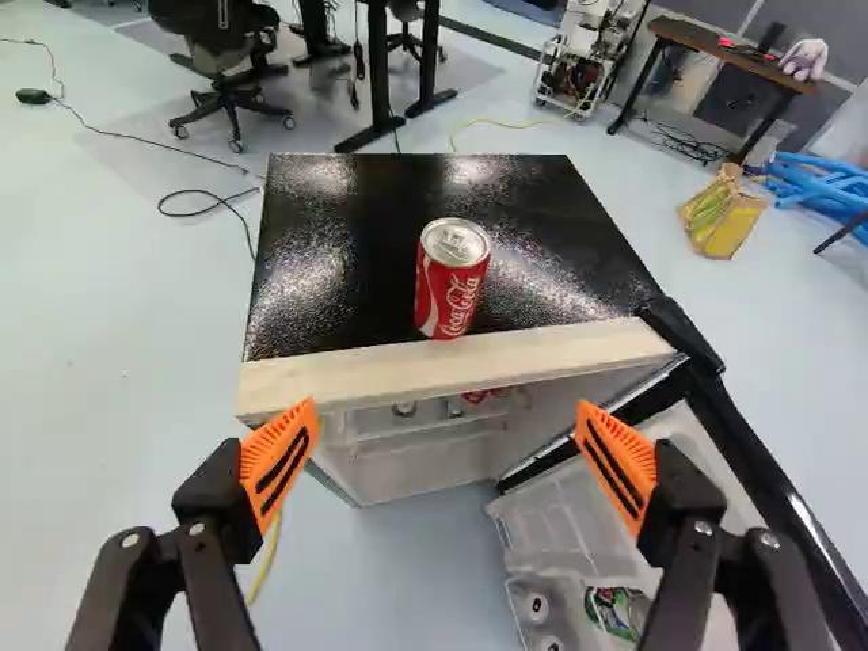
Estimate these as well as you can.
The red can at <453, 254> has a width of 5 centimetres.
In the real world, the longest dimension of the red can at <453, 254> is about 11 centimetres.
